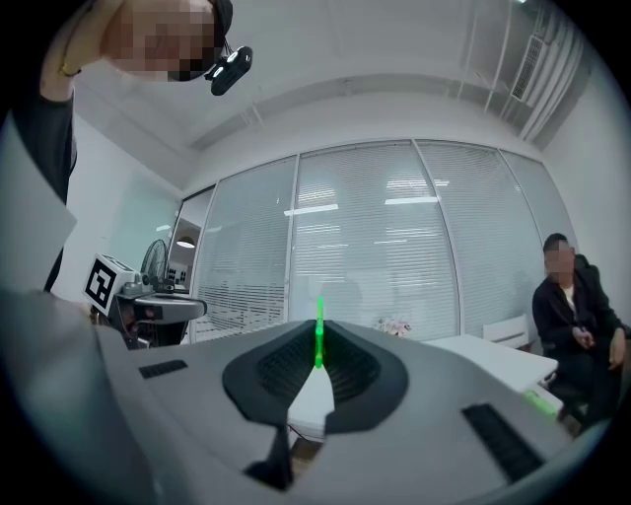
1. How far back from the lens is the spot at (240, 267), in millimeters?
Around 1098mm
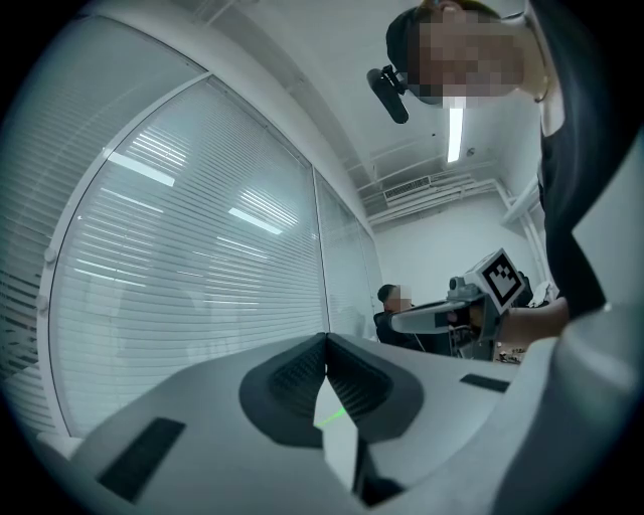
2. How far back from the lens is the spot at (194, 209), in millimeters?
Around 389mm
